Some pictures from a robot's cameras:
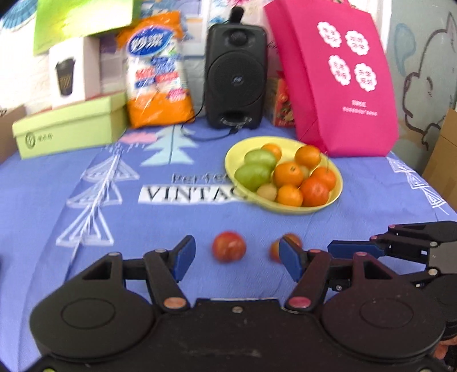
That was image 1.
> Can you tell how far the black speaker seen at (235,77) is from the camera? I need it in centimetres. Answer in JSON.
{"answer_cm": 38.4}
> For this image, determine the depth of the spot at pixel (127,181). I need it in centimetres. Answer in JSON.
{"answer_cm": 28.4}
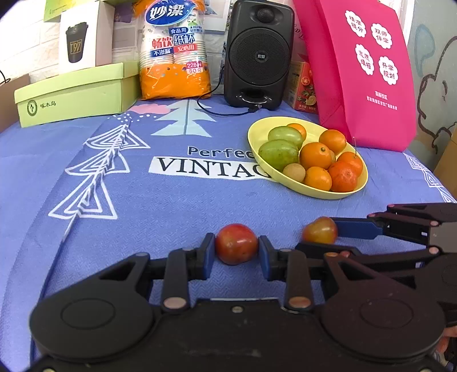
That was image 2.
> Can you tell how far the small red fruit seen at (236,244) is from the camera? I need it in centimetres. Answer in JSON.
{"answer_cm": 14.1}
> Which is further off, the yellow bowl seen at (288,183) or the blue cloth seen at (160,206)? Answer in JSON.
{"answer": "yellow bowl"}
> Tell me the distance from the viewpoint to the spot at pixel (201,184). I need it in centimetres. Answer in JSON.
{"answer_cm": 22.1}
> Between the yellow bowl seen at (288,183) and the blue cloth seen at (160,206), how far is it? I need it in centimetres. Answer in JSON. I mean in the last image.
{"answer_cm": 13.9}
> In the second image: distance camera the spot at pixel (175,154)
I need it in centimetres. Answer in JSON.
{"answer_cm": 25.7}
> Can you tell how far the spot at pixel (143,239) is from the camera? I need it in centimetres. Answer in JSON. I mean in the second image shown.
{"answer_cm": 15.8}
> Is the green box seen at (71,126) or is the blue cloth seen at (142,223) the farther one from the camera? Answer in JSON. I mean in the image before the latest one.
{"answer": "green box"}
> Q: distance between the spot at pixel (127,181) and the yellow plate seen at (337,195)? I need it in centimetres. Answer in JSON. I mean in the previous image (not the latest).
{"answer_cm": 30.4}
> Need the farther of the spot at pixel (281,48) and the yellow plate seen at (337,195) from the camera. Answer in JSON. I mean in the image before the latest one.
{"answer": "spot at pixel (281,48)"}
